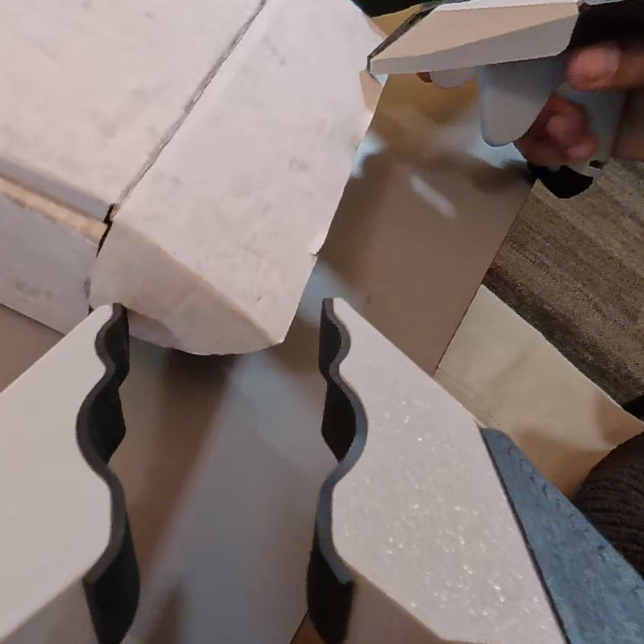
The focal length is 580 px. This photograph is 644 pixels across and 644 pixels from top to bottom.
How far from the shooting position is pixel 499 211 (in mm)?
304

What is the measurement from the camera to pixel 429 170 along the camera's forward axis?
0.978ft

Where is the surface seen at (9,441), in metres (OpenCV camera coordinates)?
(-0.049, 0.019, 0.082)

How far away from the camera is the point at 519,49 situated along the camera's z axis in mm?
215

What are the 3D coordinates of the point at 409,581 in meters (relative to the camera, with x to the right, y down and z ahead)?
(0.010, 0.032, 0.070)

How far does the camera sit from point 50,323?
0.164m

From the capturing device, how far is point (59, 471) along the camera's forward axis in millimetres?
78

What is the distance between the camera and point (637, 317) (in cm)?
164.4

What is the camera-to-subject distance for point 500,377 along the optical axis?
1.164ft

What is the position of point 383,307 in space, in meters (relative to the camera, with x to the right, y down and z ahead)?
(0.022, -0.005, 0.239)

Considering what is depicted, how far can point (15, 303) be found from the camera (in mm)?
161

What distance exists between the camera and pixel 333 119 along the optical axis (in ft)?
0.635
